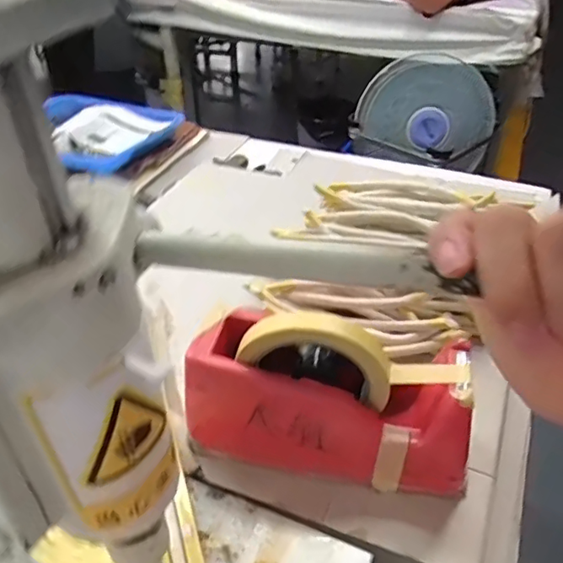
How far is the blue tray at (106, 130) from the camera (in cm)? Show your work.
Edge pixels: (44, 101), (184, 121)
True size ~ 23.3 cm
Size in the image = sqrt((184 - 44)**2 + (121 - 101)**2) = 141 px
Focal length ~ 560 px
Depth = focal length * true size / size in the image = 560 * 23.3 / 141 = 92.5 cm
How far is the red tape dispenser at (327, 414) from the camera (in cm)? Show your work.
Edge pixels: (184, 365), (468, 450)
True size ~ 20.5 cm
Size in the image = sqrt((468 - 184)**2 + (450 - 365)**2) = 296 px
Depth = focal length * true size / size in the image = 560 * 20.5 / 296 = 38.8 cm
